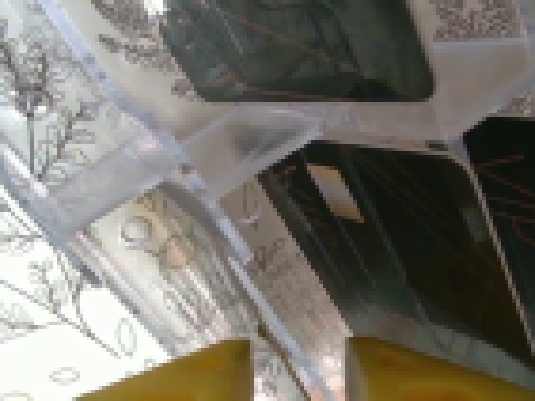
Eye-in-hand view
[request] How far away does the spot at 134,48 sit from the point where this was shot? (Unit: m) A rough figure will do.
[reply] That's 0.10 m.
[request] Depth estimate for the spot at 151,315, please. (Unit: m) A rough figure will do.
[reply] About 0.13 m from the camera.
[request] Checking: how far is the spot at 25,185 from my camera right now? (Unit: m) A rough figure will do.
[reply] The spot at 25,185 sits about 0.11 m away.
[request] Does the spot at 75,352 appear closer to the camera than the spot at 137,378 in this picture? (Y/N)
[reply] N
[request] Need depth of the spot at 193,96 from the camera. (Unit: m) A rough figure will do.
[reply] Looks like 0.11 m.
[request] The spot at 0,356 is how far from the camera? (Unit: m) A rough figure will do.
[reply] 0.12 m, roughly.
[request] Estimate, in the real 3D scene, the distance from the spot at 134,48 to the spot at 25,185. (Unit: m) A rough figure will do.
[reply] Roughly 0.04 m in a straight line.
